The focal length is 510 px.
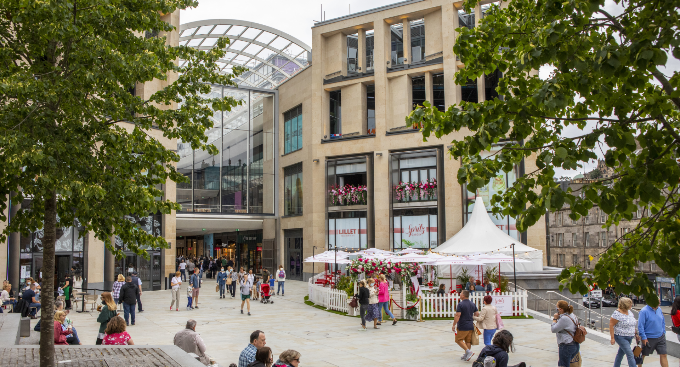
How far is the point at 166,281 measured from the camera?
100 feet

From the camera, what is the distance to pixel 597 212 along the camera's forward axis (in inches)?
2591

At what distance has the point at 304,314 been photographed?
2008 centimetres

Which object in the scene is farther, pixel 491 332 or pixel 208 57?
pixel 491 332

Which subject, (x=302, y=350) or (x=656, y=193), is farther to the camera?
(x=302, y=350)

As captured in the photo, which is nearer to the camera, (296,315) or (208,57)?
(208,57)

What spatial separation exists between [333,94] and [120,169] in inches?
1212

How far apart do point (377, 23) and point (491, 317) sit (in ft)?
88.9

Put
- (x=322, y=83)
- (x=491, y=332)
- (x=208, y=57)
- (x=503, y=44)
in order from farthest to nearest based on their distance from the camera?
1. (x=322, y=83)
2. (x=491, y=332)
3. (x=208, y=57)
4. (x=503, y=44)

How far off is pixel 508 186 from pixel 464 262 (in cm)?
1285

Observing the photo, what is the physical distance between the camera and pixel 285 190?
40.6 metres

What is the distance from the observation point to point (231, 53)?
4184cm

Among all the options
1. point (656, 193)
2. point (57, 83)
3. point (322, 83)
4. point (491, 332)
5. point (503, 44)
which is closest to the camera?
point (656, 193)

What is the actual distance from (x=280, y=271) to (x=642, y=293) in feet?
80.2

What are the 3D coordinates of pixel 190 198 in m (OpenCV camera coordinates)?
(-11.14, 1.12, 38.19)

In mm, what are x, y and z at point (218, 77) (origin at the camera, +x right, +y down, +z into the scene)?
(-2192, -1912, 9219)

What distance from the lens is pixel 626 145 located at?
4469mm

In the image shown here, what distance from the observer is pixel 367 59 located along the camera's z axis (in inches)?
1491

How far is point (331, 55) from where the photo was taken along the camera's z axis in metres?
37.1

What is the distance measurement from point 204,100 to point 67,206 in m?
2.90

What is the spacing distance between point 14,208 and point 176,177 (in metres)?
18.9

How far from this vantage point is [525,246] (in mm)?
22859

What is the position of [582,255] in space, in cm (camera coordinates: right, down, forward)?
(3278, 978, 6906)
